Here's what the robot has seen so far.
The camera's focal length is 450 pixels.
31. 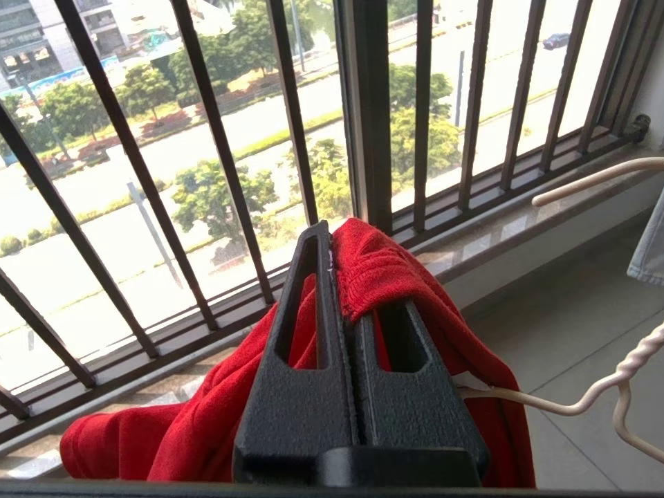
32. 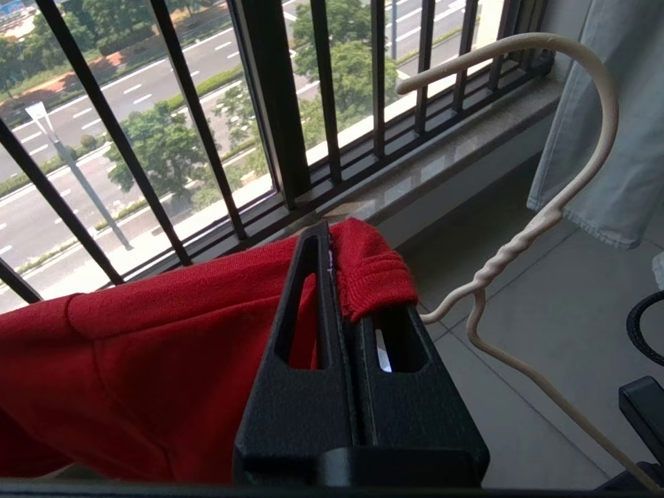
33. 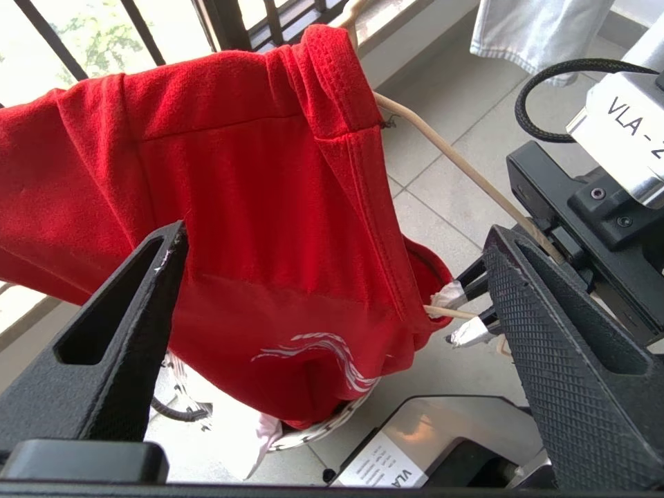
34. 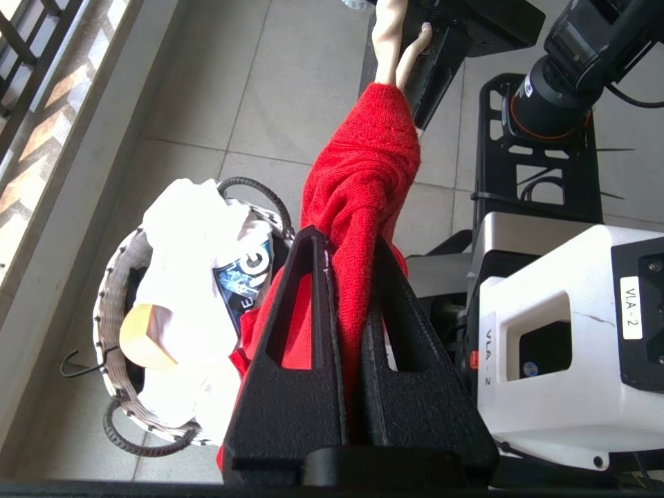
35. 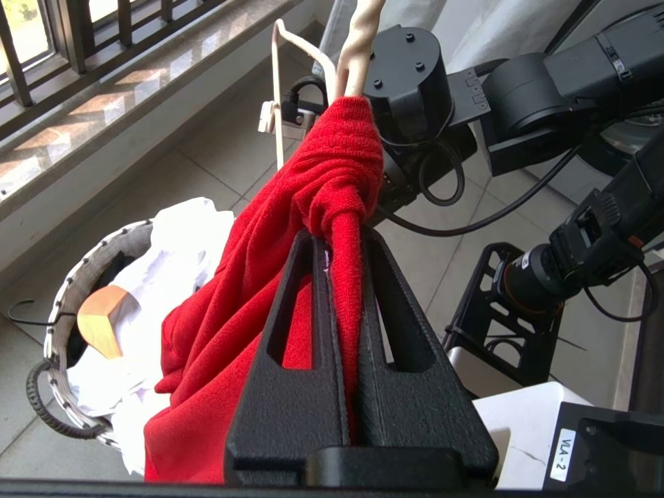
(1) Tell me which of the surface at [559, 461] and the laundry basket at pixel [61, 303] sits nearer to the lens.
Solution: The surface at [559, 461].
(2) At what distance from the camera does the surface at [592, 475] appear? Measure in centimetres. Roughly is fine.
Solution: 33 centimeters.
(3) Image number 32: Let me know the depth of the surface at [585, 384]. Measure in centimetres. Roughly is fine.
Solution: 106 centimeters.
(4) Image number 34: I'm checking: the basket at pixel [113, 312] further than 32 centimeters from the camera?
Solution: Yes.
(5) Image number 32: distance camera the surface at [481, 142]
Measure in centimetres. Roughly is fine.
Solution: 122 centimeters.
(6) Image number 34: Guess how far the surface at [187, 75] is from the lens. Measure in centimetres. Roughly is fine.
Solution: 129 centimeters.
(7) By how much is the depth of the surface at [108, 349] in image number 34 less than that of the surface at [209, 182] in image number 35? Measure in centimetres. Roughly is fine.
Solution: 57 centimeters.
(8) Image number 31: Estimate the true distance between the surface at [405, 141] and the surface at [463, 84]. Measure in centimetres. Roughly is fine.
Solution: 17 centimeters.
